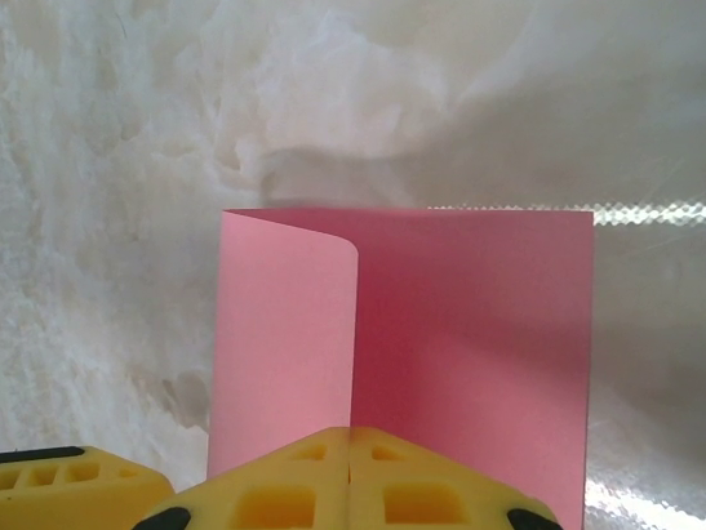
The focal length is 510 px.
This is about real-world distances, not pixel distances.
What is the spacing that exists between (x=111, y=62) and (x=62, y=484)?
0.165 meters

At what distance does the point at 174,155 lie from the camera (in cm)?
19.1

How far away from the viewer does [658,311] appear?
0.089 meters

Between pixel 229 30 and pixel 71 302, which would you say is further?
pixel 71 302

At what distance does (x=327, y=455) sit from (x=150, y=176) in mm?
163

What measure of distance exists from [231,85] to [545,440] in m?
0.133

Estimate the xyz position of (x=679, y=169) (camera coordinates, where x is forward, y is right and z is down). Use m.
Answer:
(0.083, 0.054, -0.016)

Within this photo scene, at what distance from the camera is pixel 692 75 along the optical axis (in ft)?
0.263

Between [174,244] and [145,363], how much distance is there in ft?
0.237

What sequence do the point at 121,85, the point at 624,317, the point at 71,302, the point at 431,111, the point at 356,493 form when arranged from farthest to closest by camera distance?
the point at 71,302 → the point at 121,85 → the point at 431,111 → the point at 624,317 → the point at 356,493

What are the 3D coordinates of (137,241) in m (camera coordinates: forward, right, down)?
(0.224, -0.096, -0.010)

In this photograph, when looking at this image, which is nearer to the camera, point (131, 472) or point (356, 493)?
point (356, 493)

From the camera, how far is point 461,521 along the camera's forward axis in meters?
0.067

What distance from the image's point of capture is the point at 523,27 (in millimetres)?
97

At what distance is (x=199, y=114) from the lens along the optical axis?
0.573 feet

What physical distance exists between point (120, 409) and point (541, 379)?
24.3cm

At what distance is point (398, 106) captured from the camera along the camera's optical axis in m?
0.119

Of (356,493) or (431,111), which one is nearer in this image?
(356,493)

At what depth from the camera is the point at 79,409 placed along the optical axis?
32.0 cm

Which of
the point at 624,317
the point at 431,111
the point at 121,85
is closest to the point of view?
the point at 624,317

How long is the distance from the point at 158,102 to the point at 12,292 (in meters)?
0.286

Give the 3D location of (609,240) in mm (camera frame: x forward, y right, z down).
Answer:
(92, 47, -4)

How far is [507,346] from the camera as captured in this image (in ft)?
0.331
